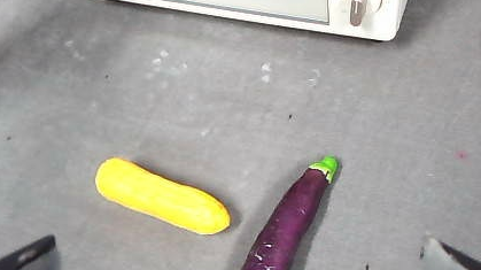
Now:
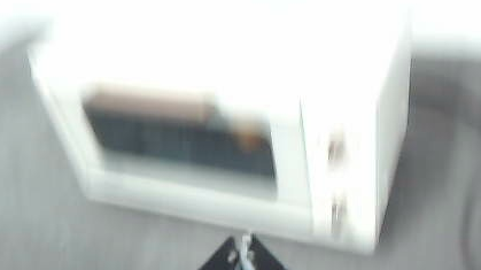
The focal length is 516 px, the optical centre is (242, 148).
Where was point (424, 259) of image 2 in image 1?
[444, 48]
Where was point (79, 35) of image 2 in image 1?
out of view
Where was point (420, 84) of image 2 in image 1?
out of view
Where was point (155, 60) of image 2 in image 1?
out of view
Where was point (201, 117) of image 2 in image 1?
out of view
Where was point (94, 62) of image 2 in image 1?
out of view
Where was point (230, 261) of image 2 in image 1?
on the gripper
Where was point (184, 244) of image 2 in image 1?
[193, 43]
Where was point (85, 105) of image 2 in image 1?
out of view
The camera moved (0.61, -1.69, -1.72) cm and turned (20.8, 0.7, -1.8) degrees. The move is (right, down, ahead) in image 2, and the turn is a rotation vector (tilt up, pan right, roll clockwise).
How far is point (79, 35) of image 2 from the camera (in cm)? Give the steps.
Same point in image 1: out of view, so can't triangulate
Estimated depth ≈ 53.8 cm
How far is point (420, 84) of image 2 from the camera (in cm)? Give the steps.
Same point in image 1: out of view, so can't triangulate
Estimated depth ≈ 72.9 cm
